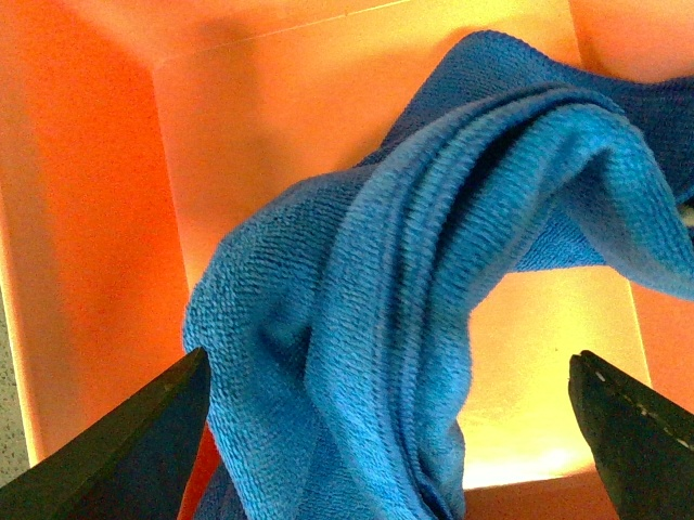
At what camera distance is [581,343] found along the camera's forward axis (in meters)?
0.219

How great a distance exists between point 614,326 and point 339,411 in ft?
0.548

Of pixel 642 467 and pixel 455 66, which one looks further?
pixel 455 66

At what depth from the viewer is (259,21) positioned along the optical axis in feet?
0.719

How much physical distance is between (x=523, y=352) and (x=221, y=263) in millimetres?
164

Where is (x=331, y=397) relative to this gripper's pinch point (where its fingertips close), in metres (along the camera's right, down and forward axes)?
(-0.012, 0.016, 0.024)

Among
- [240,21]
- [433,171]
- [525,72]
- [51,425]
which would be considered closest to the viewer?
[433,171]

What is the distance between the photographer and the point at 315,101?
23.0 centimetres

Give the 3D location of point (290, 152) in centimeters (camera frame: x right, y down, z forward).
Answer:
(-3.0, -6.0, 23.1)

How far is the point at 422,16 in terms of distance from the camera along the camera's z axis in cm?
22.4

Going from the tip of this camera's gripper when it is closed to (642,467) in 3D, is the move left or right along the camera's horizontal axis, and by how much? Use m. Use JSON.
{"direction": "right", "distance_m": 0.046}

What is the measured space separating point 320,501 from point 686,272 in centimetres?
13.6

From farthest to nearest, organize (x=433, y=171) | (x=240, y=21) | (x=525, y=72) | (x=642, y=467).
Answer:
(x=240, y=21), (x=525, y=72), (x=433, y=171), (x=642, y=467)

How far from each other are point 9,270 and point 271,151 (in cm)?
13.3

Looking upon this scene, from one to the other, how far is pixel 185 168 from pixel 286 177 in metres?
0.057

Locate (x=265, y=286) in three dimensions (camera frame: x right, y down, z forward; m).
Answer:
(-0.024, 0.006, 0.125)

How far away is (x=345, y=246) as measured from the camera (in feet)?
0.385

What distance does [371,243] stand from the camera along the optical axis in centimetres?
11.1

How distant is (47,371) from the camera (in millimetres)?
139

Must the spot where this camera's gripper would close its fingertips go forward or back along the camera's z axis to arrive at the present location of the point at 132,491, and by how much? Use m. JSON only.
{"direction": "back", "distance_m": 0.030}

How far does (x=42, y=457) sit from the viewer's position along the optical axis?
5.24 inches

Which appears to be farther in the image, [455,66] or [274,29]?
[274,29]

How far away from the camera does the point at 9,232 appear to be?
13.5 cm

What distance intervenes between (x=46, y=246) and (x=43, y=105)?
0.180 ft

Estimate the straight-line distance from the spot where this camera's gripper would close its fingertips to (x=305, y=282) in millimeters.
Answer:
37

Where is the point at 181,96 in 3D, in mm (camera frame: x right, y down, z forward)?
(-91, -93, 237)
